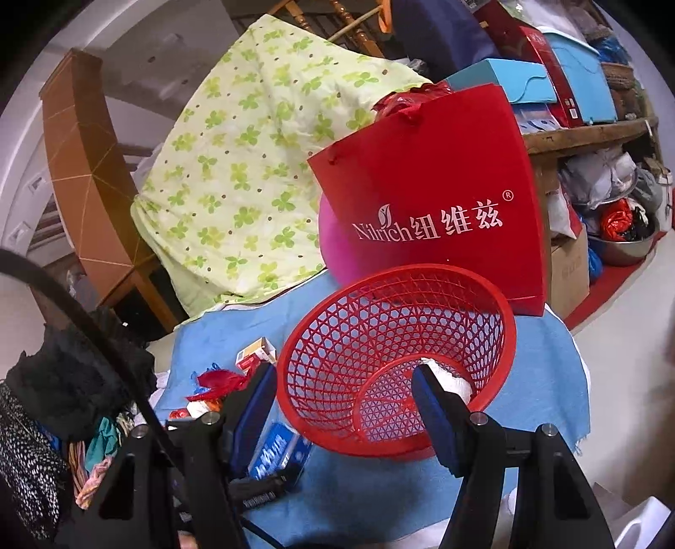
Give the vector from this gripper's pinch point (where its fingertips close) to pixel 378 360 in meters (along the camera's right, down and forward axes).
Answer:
(0.053, 0.059, 0.252)

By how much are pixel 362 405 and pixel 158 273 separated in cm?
131.4

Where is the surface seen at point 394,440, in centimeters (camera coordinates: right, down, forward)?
(3.6, 9.9, 15.6)

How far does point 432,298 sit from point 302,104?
82.4 cm

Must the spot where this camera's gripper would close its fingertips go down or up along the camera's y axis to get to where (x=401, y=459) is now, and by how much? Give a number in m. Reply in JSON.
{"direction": "down", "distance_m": 0.147}

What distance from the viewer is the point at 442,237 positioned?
330 millimetres

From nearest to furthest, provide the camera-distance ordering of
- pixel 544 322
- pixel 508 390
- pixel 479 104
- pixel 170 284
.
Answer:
pixel 479 104 < pixel 508 390 < pixel 544 322 < pixel 170 284

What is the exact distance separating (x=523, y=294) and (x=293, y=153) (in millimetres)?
951

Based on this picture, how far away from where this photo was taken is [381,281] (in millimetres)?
349

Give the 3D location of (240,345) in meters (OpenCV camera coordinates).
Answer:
(-0.301, 0.142, 0.717)

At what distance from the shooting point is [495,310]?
0.226 meters

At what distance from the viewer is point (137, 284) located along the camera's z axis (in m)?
0.998

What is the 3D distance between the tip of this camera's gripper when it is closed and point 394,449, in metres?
0.077

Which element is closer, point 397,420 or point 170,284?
point 397,420

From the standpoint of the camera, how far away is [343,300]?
1.141ft

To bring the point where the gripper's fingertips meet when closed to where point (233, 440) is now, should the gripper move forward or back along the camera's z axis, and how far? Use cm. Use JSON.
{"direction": "back", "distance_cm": 5.6}

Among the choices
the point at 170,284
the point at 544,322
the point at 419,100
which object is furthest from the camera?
the point at 170,284

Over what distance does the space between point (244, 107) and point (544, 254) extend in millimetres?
1324

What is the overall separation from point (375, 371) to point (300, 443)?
157mm

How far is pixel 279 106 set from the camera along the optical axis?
797mm

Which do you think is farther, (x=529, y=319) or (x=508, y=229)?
(x=529, y=319)

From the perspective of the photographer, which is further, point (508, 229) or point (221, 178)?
point (221, 178)

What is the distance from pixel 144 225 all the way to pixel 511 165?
1.497 m

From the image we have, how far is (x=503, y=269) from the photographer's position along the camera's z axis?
31.1cm

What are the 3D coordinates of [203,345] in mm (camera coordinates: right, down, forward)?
(-486, 170, 807)

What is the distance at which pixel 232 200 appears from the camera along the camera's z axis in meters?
1.092

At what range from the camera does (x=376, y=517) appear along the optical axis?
0.209m
